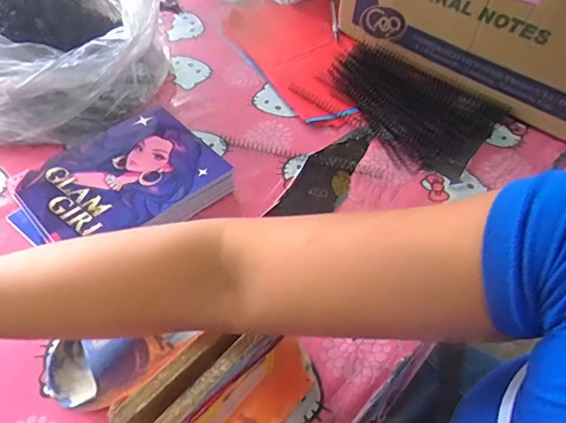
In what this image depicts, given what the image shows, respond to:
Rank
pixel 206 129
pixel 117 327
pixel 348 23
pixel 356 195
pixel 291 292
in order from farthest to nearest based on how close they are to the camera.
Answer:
pixel 348 23 > pixel 206 129 > pixel 356 195 > pixel 117 327 > pixel 291 292

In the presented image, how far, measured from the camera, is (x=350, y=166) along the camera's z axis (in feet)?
1.951

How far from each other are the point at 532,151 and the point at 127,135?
1.682 feet

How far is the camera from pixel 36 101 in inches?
21.79

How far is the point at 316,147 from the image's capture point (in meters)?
0.618

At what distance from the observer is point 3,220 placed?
0.529m

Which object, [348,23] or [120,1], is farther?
[348,23]

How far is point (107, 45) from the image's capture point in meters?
0.548

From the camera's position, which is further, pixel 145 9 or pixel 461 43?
pixel 461 43

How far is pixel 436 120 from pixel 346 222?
42.6cm

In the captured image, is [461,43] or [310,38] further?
[310,38]

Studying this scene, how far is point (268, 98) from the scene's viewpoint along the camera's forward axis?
675mm

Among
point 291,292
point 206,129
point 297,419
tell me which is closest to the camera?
point 291,292

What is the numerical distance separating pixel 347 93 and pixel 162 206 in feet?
1.032

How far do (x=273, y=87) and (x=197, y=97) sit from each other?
10.9 centimetres

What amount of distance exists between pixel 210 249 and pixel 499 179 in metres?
0.437

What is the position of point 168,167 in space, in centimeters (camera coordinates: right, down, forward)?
(-13.0, -5.0, 54.3)

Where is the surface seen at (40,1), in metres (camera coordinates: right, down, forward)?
(-0.293, -0.255, 0.579)

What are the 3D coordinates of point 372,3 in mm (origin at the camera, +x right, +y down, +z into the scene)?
(132, -307, 705)

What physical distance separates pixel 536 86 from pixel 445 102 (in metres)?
0.114

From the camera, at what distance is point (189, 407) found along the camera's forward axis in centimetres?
31.1

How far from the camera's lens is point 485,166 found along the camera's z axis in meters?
0.592

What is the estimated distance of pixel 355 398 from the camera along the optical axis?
431mm
